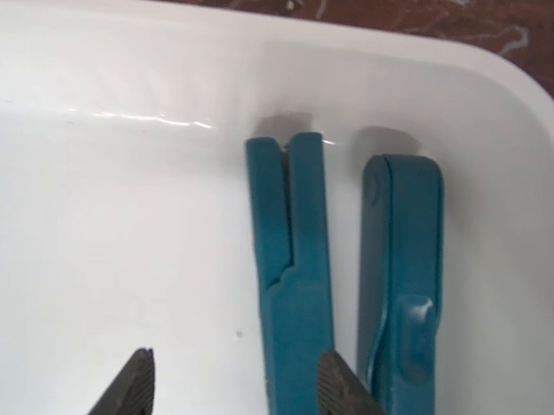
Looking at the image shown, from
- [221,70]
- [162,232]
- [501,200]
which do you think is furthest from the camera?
[162,232]

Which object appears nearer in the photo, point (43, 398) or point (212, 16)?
point (212, 16)

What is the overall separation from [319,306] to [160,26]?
0.130 metres

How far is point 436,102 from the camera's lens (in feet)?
0.433

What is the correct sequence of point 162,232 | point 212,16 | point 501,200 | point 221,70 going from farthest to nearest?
point 162,232 > point 501,200 > point 221,70 > point 212,16

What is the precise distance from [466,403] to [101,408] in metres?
0.155

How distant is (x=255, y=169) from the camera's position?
6.17 inches

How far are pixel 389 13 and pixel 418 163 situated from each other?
0.296ft

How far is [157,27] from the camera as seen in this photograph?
0.106 meters

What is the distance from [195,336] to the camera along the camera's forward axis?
0.570ft

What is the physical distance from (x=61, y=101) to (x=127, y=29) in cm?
7.8

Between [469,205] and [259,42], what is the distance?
0.119 m

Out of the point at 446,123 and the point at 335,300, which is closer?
the point at 446,123

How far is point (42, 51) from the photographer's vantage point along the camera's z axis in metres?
0.122

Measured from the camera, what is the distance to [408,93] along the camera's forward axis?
131 mm

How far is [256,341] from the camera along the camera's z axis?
179 mm

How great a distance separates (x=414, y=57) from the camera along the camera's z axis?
11.6 centimetres

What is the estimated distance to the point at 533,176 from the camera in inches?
5.29

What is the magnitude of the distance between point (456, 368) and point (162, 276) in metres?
0.145

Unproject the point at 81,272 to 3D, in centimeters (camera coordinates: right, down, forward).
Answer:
(-10.4, 3.2, 16.3)

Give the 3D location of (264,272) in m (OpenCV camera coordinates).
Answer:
(-0.007, 0.028, 0.157)

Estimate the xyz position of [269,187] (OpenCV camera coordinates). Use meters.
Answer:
(-0.005, -0.009, 0.157)
